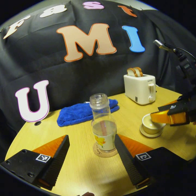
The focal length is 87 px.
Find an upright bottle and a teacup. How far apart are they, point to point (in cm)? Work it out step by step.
Upright bottle: at (103, 124), depth ~ 15.9 cm
Teacup: at (150, 126), depth ~ 19.8 cm
Difference across the image ~ 15.3 cm
Depth difference = 19.8 - 15.9 = 3.9 cm
Total distance = sqrt(difference across the image**2 + depth difference**2) = sqrt(15.3**2 + 3.9**2) = 15.8 cm
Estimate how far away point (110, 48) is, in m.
0.456
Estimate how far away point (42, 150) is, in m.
0.080
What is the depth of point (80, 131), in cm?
32.6
